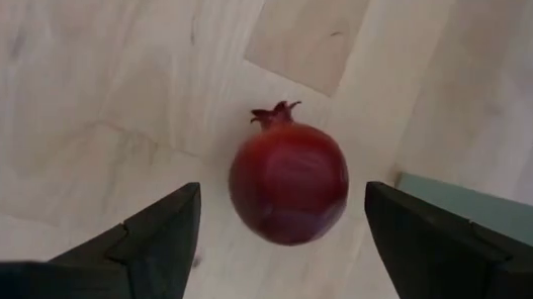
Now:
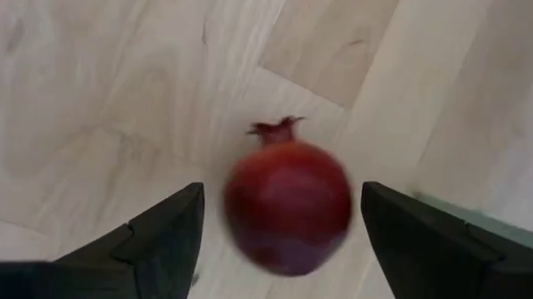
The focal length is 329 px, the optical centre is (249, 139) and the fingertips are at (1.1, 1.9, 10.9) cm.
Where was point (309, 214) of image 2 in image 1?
[309, 188]
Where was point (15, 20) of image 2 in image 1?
[17, 29]
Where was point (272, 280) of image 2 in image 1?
[273, 249]
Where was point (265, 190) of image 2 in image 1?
[266, 168]
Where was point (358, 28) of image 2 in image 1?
[336, 22]
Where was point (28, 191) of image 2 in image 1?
[36, 187]
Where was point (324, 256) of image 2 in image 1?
[323, 225]
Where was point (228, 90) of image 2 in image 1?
[218, 84]
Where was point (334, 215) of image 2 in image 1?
[331, 188]
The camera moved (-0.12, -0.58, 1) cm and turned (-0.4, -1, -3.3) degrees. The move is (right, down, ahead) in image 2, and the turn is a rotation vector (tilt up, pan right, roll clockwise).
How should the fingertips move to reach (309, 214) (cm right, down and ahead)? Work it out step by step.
Match in image 1: (309, 188)
Lens distortion: small
Corrected for the turn = (309, 188) rotated by (0.4, 1, 3.3) degrees = (312, 189)
Disparity in y = 189 − 214 = -25 px
Pixels from centre = 189 − 139 = 50 px
Depth = (focal length × move down − pixels from centre × move ahead) / disparity = (329 × (-0.58) − 50 × 1) / (-25) = (-190.82 − 50) / (-25) = -240.82 / (-25) = 9.6 cm
Right of the camera = (x − centre x) × depth / focal length = (309 − 249) × 9.6 / 329 = 1.8 cm
Down from the camera = (y − centre y) × depth / focal length = (214 − 139) × 9.6 / 329 = 2.2 cm
Offset = (right, down, depth) − fingertips = (1.8, 2.2, 9.6) − (1.1, 1.9, 10.9) = (0.7, 0.3, -1.3) cm
Between the fingers? yes
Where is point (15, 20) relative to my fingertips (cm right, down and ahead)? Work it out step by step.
Match in image 1: (17, 29)
Lens distortion: small
Corrected for the turn = (17, 29) rotated by (0.4, 1, 3.3) degrees = (32, 15)
Disparity in x = 32 − 15 = 17 px
Pixels from centre = 32 − 249 = -217 px
Depth = (focal length × move right − pixels from centre × move ahead) / disparity = (329 × (-0.12) − (-217) × 1) / 17 = (-39.48 − (-217)) / 17 = 177.52 / 17 = 10.4 cm
Right of the camera ≈ -7.5 cm
Down from the camera ≈ -3.9 cm
Offset = (right, down, depth) − fingertips = (-7.5, -3.9, 10.4) − (1.1, 1.9, 10.9) = (-8.6, -5.8, -0.5) cm
Between the fingers? no
